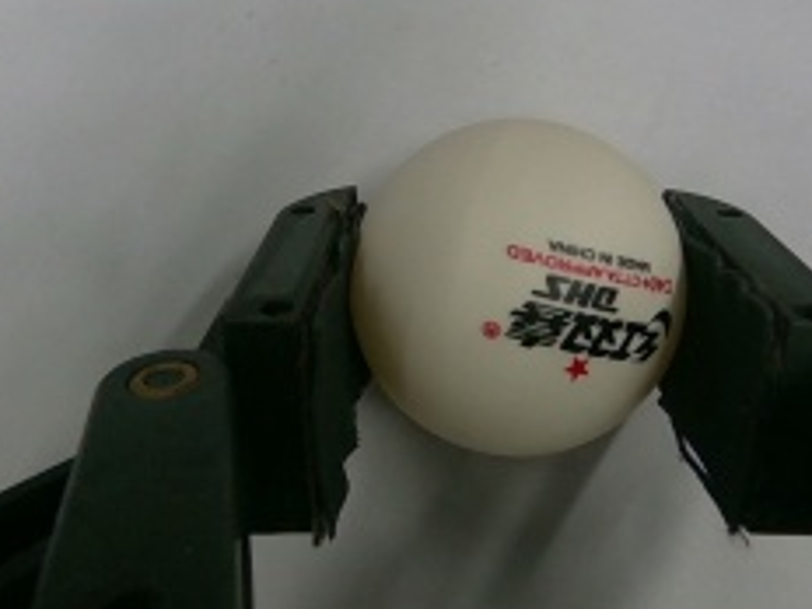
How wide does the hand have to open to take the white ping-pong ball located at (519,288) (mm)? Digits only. 33
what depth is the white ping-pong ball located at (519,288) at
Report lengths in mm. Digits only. 66
